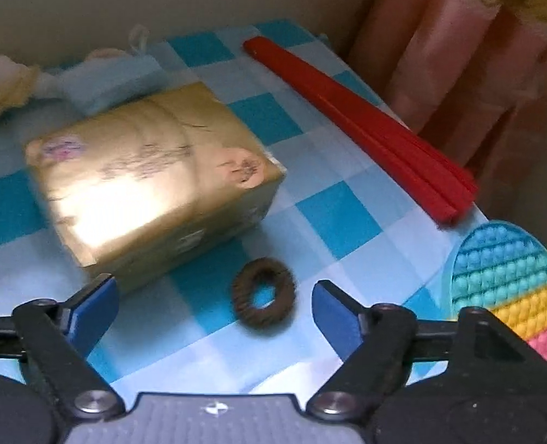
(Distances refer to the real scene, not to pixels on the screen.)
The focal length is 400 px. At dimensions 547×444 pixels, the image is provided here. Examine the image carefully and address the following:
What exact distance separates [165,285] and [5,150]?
0.536ft

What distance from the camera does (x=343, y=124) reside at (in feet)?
1.21

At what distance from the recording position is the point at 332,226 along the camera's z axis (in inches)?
12.31

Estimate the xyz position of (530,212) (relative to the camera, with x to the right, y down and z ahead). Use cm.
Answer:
(69.5, -1.1, 93.2)

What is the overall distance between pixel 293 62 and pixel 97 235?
28.8cm

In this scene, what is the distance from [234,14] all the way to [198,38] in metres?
0.05

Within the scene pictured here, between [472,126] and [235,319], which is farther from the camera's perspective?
[472,126]

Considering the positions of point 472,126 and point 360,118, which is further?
point 472,126

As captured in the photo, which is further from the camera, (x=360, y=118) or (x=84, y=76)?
(x=360, y=118)

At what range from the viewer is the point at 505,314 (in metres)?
0.31

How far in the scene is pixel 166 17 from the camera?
355mm

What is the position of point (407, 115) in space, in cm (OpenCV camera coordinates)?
(17.1, -13.0, 48.0)

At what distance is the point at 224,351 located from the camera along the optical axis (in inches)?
9.32

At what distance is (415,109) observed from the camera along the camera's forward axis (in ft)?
1.54

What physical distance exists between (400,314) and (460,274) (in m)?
0.25

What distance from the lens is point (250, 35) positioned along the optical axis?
16.48 inches

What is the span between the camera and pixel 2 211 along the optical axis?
9.14 inches

